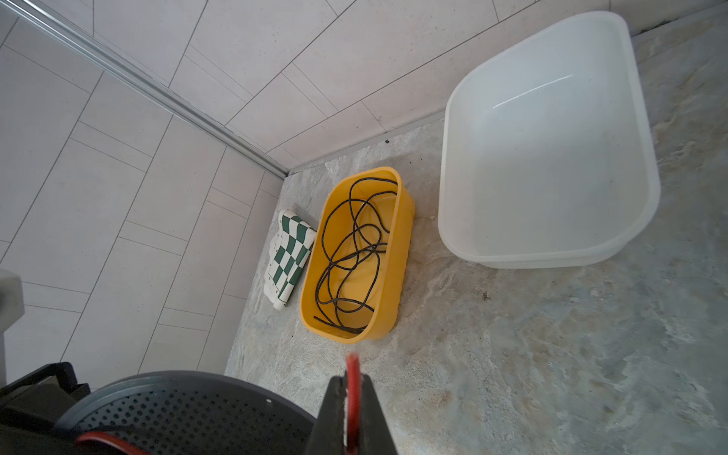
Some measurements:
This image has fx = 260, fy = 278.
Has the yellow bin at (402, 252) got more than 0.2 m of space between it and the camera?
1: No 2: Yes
2
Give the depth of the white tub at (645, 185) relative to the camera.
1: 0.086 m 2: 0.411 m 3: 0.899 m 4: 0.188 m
4
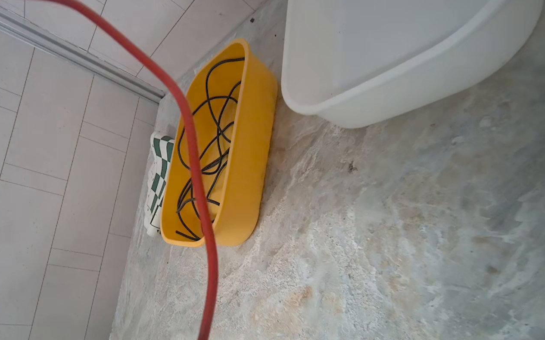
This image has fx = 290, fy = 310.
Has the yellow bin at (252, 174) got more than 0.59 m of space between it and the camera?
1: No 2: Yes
1
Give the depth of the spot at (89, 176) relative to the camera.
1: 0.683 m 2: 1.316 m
1
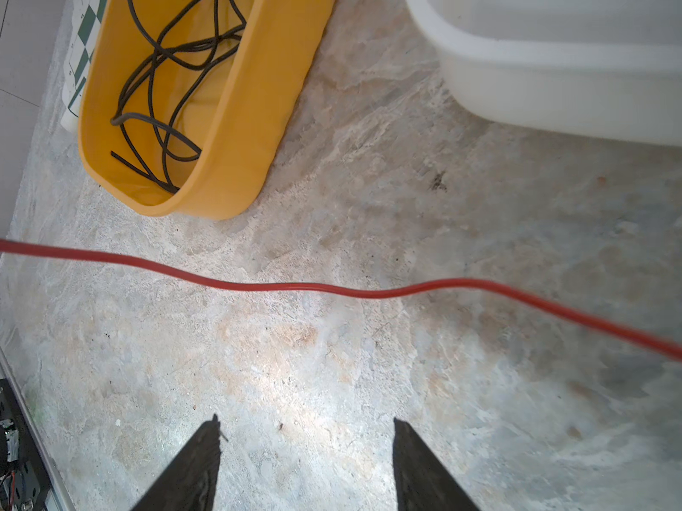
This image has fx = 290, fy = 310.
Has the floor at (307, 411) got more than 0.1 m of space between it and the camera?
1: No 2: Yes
2
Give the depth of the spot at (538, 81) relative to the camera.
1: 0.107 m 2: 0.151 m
1
